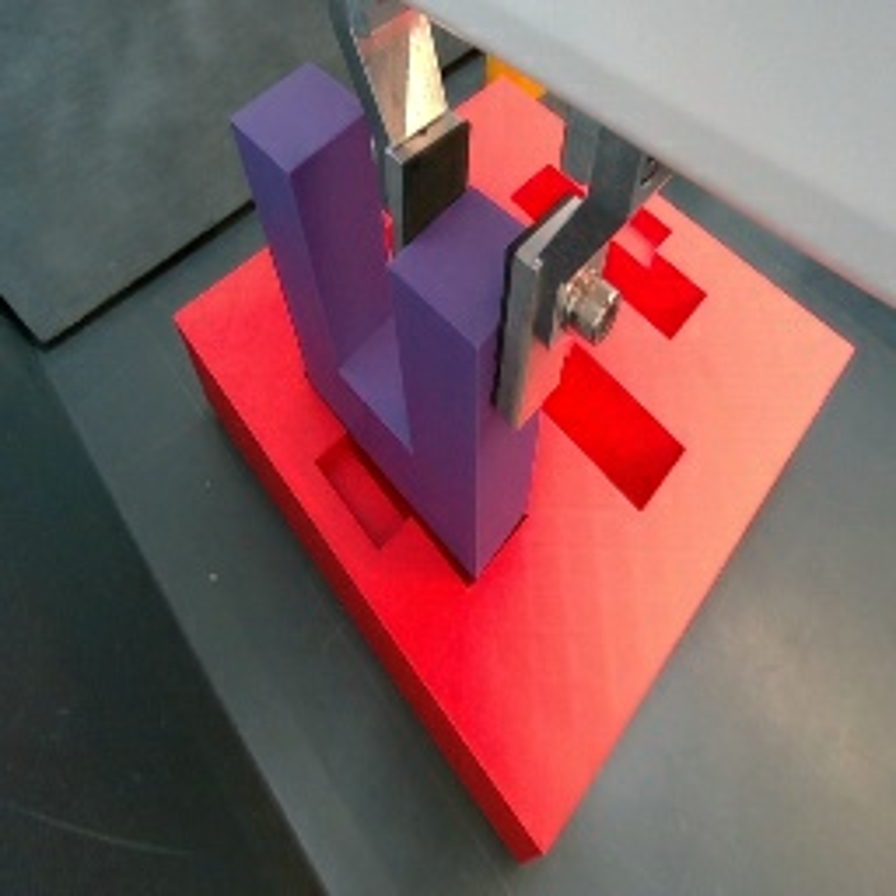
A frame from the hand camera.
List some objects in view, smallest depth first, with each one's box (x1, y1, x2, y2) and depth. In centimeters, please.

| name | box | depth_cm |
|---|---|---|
| red board with slots | [178, 80, 850, 861] | 24.3 |
| yellow block | [486, 56, 546, 98] | 41.8 |

